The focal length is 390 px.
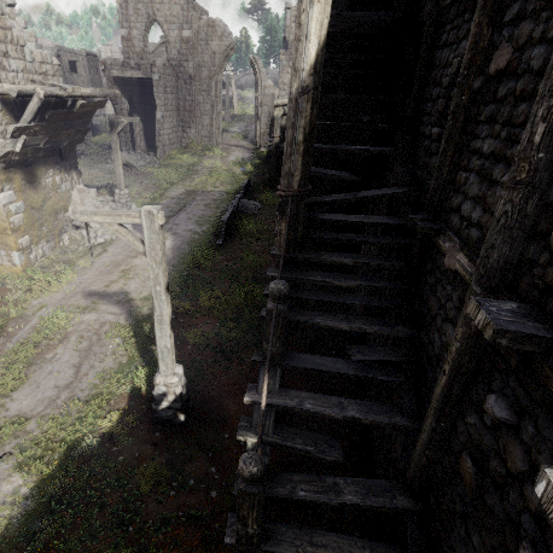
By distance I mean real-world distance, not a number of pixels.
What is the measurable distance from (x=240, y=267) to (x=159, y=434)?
8549mm

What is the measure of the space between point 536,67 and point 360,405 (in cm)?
411

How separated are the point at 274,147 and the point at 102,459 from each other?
68.1 ft

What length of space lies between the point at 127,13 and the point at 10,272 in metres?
27.3

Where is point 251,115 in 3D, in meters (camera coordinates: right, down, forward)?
(-3.28, -19.76, 49.61)

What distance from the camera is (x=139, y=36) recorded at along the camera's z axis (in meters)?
32.6

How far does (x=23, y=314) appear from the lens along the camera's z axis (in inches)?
470

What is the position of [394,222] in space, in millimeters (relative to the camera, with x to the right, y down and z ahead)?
(1887, -842, 6470)

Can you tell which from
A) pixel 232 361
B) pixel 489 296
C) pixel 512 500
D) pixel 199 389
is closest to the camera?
pixel 512 500

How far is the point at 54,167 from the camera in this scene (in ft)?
54.3

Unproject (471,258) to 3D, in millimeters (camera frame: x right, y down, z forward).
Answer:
(1979, -160, 4086)

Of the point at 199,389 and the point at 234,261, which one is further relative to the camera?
the point at 234,261

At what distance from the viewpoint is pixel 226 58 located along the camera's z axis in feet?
109

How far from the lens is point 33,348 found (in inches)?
408

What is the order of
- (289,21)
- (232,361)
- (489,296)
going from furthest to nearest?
(289,21), (232,361), (489,296)

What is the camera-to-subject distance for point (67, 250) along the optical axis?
16548 mm

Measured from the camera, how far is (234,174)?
2775 centimetres

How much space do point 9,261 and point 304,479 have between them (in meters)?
14.3

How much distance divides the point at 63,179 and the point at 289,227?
15168 millimetres

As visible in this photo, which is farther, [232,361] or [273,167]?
[273,167]

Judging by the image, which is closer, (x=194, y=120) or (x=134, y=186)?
(x=134, y=186)

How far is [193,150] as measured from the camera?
3420 cm

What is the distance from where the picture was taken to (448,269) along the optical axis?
4.54 m
